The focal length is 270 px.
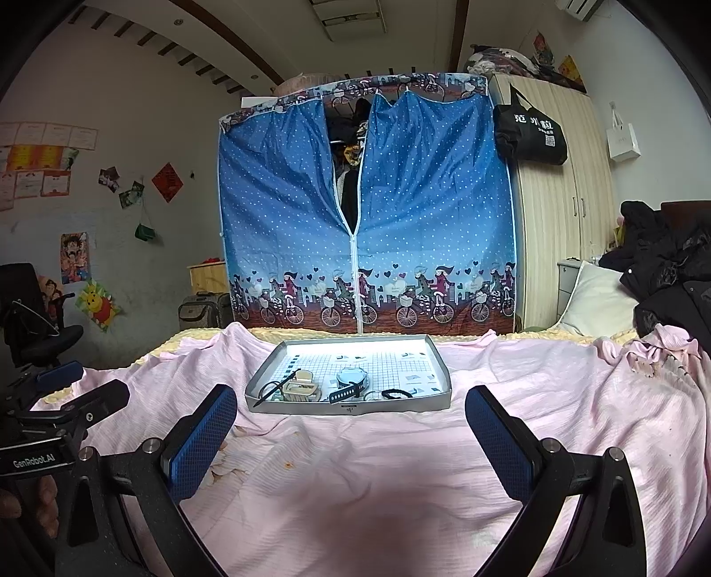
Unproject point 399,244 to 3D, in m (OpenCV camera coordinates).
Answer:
(0.213, -0.285, 1.164)

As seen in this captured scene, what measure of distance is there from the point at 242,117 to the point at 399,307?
1.392 meters

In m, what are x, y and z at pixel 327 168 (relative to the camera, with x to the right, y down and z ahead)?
(-0.112, -0.680, 1.191)

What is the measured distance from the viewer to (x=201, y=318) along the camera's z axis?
1.409 m

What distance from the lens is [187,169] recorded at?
2.239 meters

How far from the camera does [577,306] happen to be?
68.4 cm

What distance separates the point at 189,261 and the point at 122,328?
3.350ft

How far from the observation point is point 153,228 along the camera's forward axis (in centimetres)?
192.8

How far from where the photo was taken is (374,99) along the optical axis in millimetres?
1063

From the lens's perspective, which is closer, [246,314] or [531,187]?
[531,187]

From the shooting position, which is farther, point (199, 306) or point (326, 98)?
point (199, 306)

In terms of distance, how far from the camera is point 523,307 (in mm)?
1168

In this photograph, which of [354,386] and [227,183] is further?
[227,183]

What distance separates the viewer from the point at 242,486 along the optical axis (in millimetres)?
214

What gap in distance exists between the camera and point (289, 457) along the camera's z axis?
0.284m

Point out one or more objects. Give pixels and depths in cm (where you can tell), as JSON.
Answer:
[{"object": "small pale slotted box", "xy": [302, 389], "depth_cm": 45.6}, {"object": "pale-blue watch", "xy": [351, 377]}, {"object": "pink bedspread", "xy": [400, 466], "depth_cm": 27.6}, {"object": "black ring-shaped band", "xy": [389, 392]}, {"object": "blue dotted fabric wardrobe", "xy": [289, 222], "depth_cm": 126.9}]

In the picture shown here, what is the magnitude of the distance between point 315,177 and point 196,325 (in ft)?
3.445

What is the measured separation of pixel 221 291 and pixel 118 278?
102.5 centimetres
